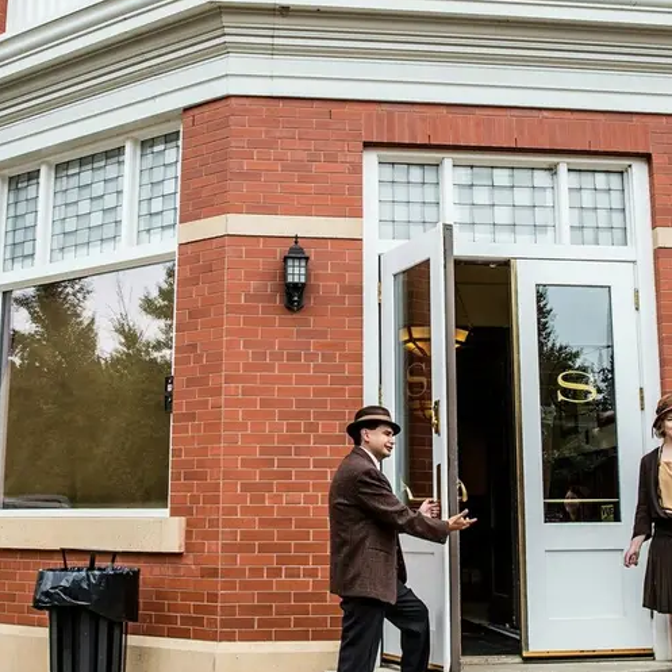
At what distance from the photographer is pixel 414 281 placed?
23.2 feet

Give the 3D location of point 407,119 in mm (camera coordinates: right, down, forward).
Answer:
(506, -1530, 7522)

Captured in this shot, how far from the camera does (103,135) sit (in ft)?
27.0

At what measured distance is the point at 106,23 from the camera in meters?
7.86

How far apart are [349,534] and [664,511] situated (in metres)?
2.11

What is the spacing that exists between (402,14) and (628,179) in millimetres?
2027

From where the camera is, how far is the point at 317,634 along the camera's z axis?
273 inches

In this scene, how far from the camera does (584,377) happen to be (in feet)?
24.5

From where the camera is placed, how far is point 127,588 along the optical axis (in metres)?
6.82

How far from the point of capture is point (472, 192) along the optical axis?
25.3ft

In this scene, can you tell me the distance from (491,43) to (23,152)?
380 cm

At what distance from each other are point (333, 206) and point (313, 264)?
44 cm

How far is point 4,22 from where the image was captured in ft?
30.0

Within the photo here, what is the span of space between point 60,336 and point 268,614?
2951 millimetres

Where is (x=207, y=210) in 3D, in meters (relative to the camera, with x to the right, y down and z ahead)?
(-0.89, -0.88, 7.46)

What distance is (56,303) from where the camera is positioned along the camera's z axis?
8568 millimetres

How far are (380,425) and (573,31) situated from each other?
3356mm

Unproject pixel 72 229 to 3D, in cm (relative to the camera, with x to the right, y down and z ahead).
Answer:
(-209, -85, 854)

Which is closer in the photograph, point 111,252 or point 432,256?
point 432,256
